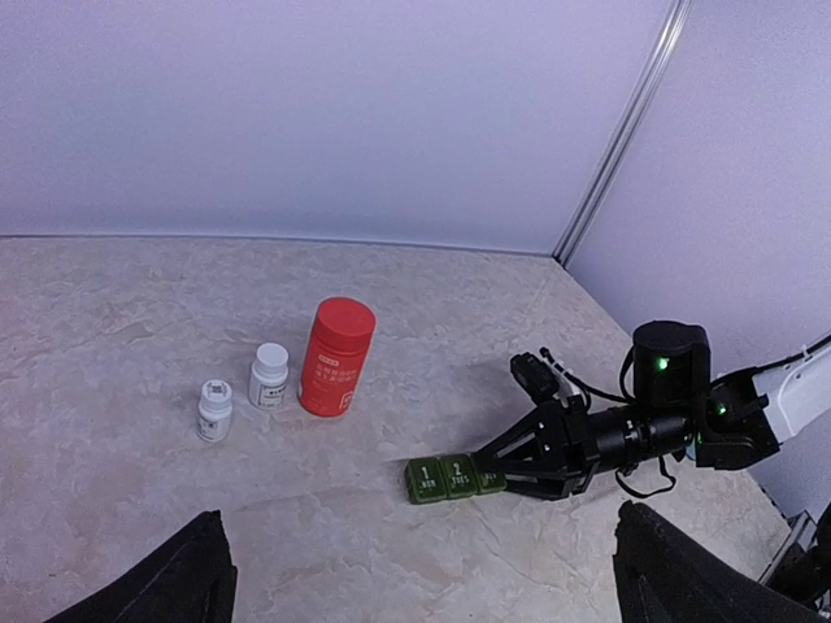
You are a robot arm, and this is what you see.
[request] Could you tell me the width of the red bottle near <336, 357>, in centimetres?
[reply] Roughly 5.1 cm.
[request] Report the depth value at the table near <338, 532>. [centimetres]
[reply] It's roughly 33.4 cm from the lens.
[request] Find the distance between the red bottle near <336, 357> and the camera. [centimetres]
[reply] Looks like 37.9 cm.
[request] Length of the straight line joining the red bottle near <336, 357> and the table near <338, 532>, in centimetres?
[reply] Roughly 14.5 cm.
